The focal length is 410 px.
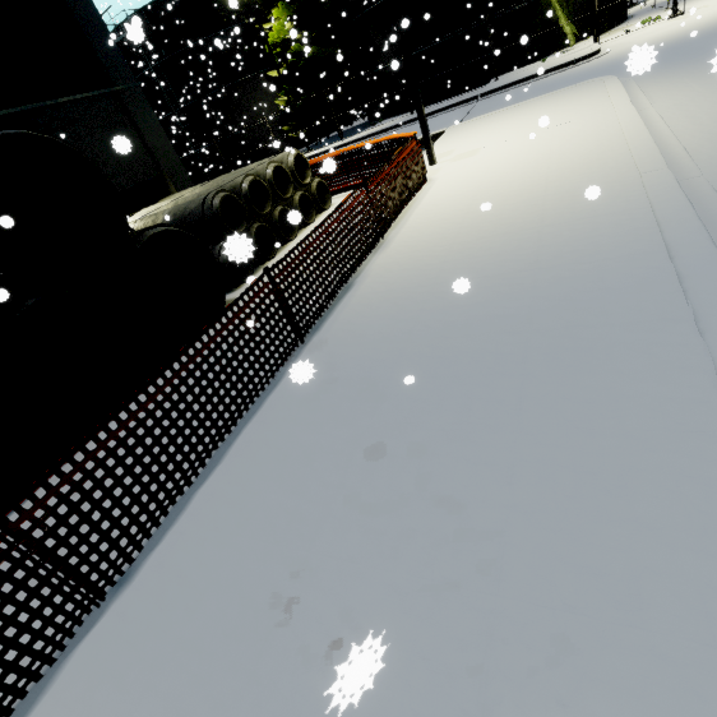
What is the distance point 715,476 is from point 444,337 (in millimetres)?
2478

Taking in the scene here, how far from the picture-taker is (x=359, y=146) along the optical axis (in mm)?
11700

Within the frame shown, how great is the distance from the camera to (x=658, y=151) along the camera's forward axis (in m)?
6.38

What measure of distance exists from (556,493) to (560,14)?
2901 centimetres

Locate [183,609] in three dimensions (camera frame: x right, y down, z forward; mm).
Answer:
(-1219, 1739, 2829)

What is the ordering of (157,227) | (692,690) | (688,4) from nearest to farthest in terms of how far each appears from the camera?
(692,690) → (157,227) → (688,4)

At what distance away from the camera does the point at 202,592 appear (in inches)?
113

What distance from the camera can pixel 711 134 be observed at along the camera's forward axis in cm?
694

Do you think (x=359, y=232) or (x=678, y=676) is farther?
(x=359, y=232)

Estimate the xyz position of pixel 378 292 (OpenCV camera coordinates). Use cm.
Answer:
(28, -95, 587)

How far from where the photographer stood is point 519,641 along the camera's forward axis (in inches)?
79.8

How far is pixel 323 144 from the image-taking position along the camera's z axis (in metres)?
30.6

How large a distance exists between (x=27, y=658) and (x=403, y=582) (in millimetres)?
2820

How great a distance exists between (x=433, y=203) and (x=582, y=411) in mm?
6496

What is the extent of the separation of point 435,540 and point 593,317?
8.41 feet

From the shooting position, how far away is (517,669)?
194 cm

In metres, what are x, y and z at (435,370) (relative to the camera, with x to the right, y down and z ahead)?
(0.74, 0.12, 3.96)

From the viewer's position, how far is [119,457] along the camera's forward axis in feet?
10.6

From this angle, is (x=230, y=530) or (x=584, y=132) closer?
(x=230, y=530)

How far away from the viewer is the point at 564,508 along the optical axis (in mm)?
2473

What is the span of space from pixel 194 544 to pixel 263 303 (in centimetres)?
259

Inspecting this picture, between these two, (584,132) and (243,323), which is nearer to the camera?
(243,323)

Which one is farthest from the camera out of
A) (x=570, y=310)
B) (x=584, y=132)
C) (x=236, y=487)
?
(x=584, y=132)
